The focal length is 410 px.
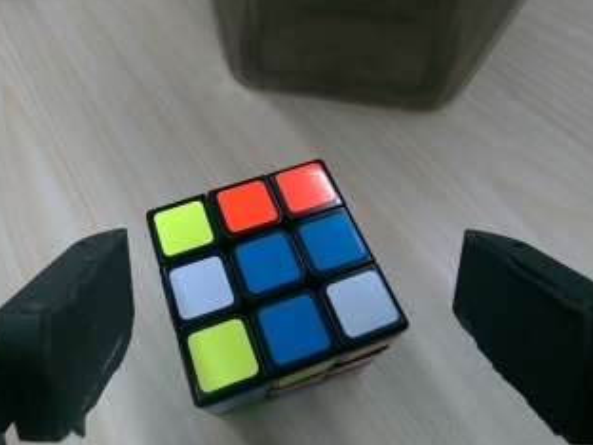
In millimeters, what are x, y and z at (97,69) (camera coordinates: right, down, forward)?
(-113, -87, 223)

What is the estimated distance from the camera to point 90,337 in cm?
7.1

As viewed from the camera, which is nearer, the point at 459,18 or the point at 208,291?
the point at 208,291

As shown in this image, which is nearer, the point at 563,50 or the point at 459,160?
the point at 459,160

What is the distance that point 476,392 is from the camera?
15.2cm

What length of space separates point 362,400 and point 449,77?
0.471ft

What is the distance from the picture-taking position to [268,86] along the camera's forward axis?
215 millimetres

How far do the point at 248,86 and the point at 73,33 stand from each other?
118 mm

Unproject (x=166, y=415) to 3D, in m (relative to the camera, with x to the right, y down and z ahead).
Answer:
(-0.046, 0.068, 0.142)

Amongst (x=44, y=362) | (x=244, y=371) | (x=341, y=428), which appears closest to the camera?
(x=44, y=362)

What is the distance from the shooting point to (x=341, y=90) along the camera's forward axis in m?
0.210

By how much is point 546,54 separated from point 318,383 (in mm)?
219

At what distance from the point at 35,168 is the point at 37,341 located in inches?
6.47

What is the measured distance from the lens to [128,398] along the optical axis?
14.3cm

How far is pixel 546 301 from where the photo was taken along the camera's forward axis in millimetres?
74

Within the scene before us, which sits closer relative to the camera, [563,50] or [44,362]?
[44,362]

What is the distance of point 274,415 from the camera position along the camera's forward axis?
144 mm

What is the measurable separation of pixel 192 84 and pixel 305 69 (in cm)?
6.3

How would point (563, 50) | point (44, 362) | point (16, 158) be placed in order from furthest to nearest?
point (563, 50), point (16, 158), point (44, 362)

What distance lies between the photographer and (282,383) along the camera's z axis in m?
0.106

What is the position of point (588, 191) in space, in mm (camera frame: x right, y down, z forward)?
(129, -14, 197)

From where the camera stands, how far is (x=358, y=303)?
10.6 centimetres

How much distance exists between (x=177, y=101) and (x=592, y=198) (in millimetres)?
201
